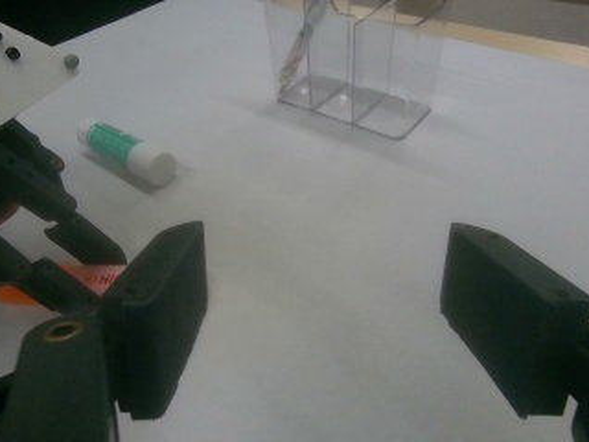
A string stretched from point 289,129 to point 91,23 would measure 57.8 centimetres.
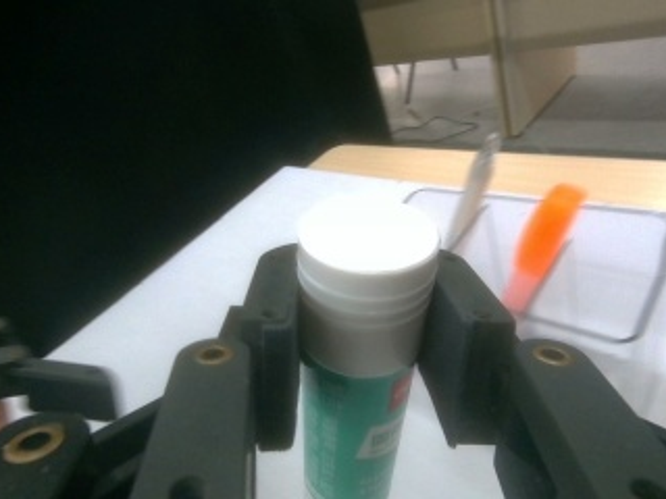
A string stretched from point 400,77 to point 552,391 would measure 283.0 centimetres.
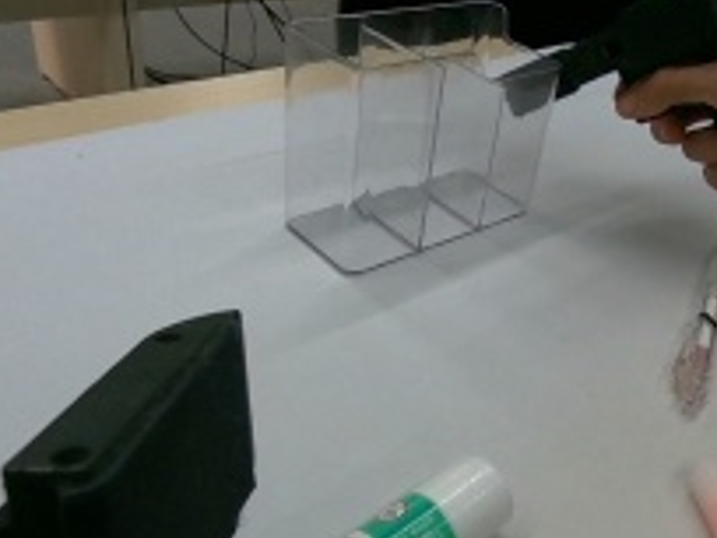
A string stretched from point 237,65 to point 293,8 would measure 31.8 centimetres.
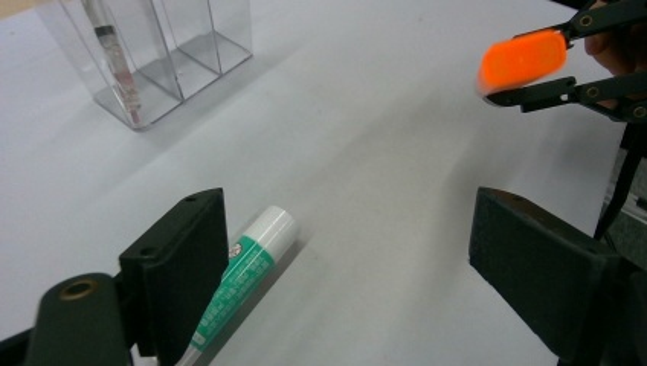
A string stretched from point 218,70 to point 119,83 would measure 8.4 centimetres.
